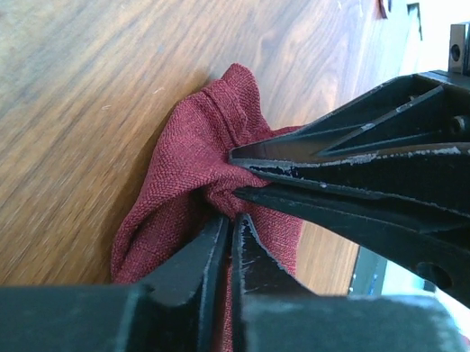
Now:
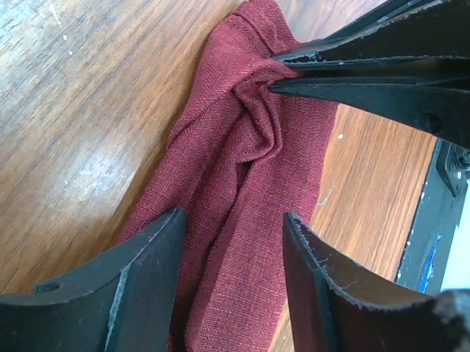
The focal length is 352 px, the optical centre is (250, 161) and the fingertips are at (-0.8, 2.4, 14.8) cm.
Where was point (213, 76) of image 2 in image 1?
[164, 173]
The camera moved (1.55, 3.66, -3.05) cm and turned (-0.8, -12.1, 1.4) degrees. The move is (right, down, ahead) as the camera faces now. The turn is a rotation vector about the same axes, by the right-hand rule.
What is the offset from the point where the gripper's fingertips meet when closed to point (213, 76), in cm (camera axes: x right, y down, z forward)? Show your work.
In image 1: (164, 173)
Lens distortion: small
Without the rotation = (164, 173) rotated by (0.8, 12.1, -1.4) degrees = (240, 169)
Disparity in y = 169 - 76 = 93 px
Pixels from centre = 169 - 161 = 8 px
Depth = (focal length * move down - pixels from centre * move ahead) / disparity = (352 * 3.66 - 8 * (-3.05)) / 93 = (1288.32 - (-24.4)) / 93 = 1312.72 / 93 = 14.1 cm
Right of the camera = (x - centre x) * depth / focal length = (213 - 250) * 14.1 / 352 = -1.5 cm
Down from the camera = (y - centre y) * depth / focal length = (76 - 161) * 14.1 / 352 = -3.4 cm
Offset = (right, down, depth) - fingertips = (-1.5, -3.4, 14.1) - (-0.8, 2.4, 14.8) = (-0.7, -5.8, -0.7) cm
Between the fingers? no
